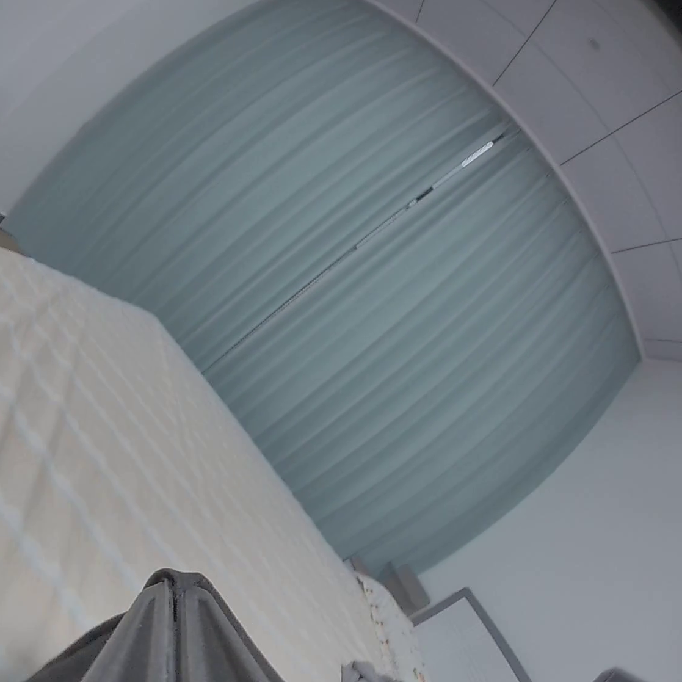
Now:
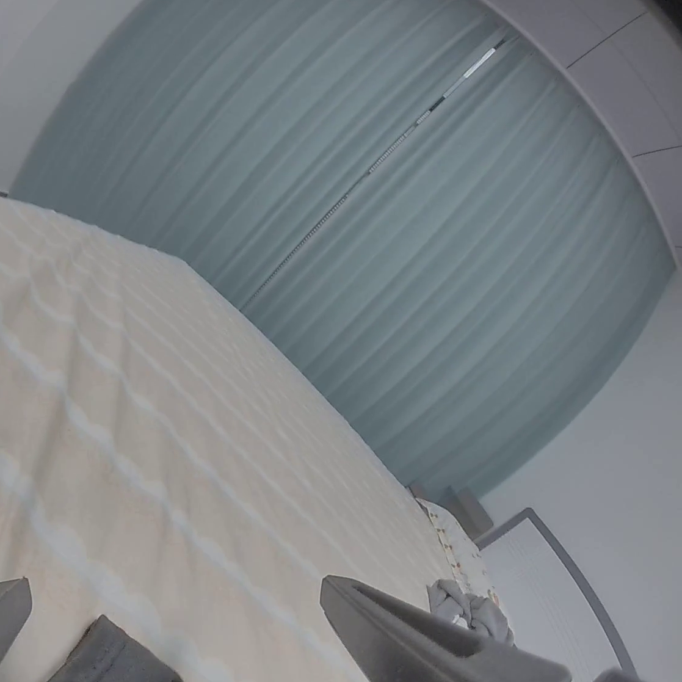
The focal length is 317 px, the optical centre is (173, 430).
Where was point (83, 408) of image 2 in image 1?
[2, 488]
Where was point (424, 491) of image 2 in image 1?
[363, 565]
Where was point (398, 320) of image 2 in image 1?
[354, 399]
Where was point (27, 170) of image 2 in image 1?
[26, 200]
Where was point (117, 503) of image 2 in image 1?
[14, 579]
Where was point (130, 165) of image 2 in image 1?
[126, 213]
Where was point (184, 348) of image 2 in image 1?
[123, 422]
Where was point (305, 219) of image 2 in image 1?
[280, 293]
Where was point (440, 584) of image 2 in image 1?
[354, 665]
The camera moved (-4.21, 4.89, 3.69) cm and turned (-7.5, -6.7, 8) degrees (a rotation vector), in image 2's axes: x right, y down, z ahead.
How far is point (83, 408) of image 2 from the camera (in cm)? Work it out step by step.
Same point in image 1: (2, 488)
Lens distortion: too large to triangulate
Depth by eye ≈ 22.9 cm
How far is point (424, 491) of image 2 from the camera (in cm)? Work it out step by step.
Same point in image 1: (363, 565)
Lens distortion: too large to triangulate
Depth by eye ≈ 151.4 cm
